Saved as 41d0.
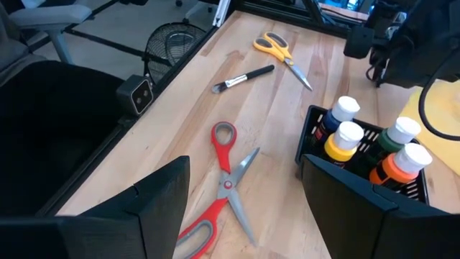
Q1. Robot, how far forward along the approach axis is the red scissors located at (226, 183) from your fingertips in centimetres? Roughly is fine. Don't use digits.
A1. Seventeen centimetres

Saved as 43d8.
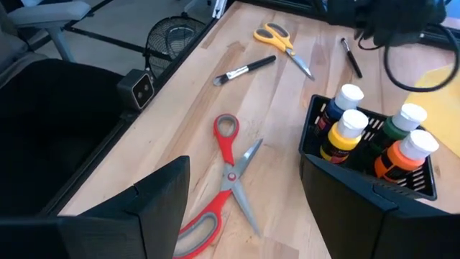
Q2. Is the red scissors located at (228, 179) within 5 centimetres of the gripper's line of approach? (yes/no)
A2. No

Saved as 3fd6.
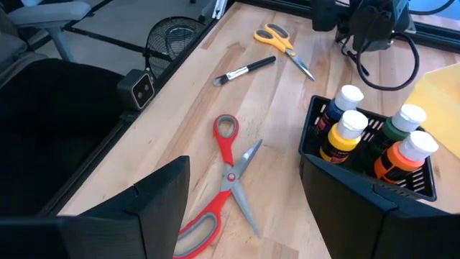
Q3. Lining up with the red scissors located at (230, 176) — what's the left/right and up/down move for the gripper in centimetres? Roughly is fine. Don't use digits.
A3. One centimetre to the left; eleven centimetres down

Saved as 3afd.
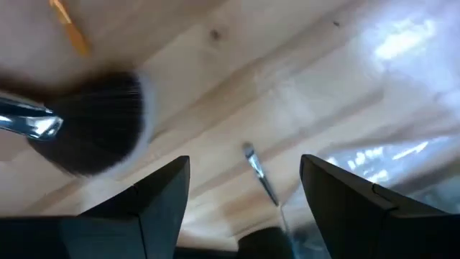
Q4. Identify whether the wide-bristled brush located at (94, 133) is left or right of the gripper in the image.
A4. Left

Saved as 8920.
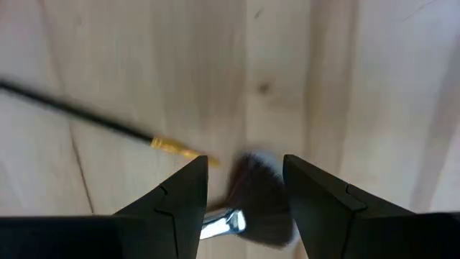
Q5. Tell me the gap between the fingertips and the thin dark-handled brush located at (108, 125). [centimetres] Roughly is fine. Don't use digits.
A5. Eight centimetres

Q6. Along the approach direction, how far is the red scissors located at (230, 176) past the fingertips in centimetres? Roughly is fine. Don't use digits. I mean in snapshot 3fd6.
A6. Seventeen centimetres

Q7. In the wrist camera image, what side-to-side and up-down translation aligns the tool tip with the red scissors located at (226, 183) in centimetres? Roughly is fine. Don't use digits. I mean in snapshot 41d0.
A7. One centimetre to the left; twelve centimetres down

